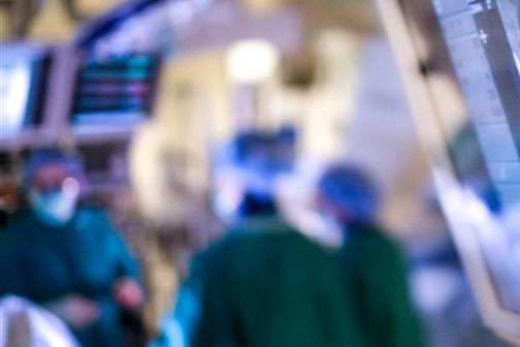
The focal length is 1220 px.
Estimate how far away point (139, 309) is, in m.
4.897
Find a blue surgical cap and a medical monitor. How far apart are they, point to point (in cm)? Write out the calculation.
Blue surgical cap: at (51, 159), depth ≈ 447.7 cm
Medical monitor: at (115, 91), depth ≈ 466.6 cm
Offset across the image ≈ 32.1 cm
Depth offset = 466.6 − 447.7 = 18.9 cm
Straight-line distance = √(offset across the image² + depth offset²) = √(32.1² + 18.9²) = 37.3 cm
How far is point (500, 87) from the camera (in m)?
3.302
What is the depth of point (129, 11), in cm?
489.8
